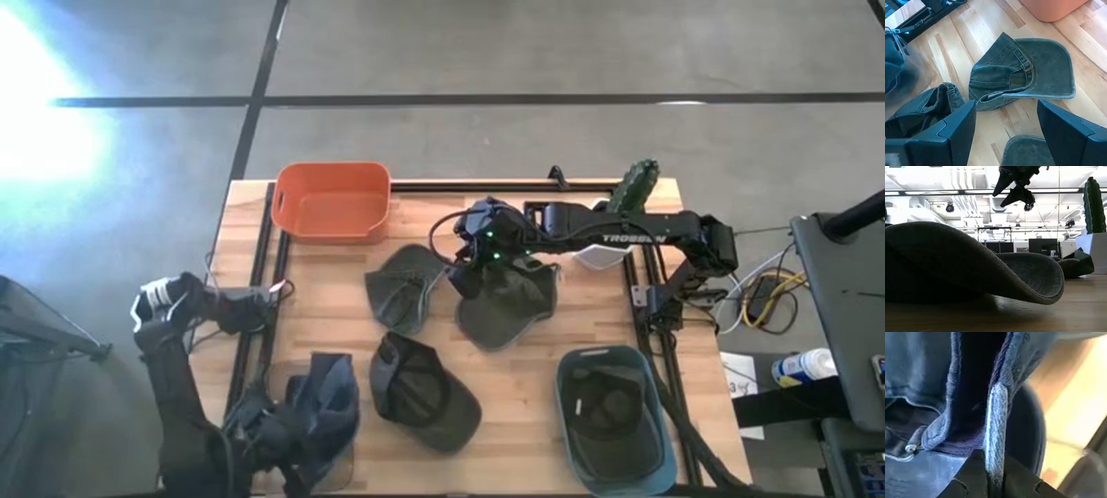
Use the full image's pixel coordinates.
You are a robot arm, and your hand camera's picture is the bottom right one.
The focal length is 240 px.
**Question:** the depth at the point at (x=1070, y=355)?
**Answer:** About 35.8cm from the camera.

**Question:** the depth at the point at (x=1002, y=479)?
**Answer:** About 8.3cm from the camera.

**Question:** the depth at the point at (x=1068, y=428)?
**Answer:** About 33.1cm from the camera.

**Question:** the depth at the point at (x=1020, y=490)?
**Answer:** About 7.0cm from the camera.

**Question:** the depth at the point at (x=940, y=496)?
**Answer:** About 6.3cm from the camera.

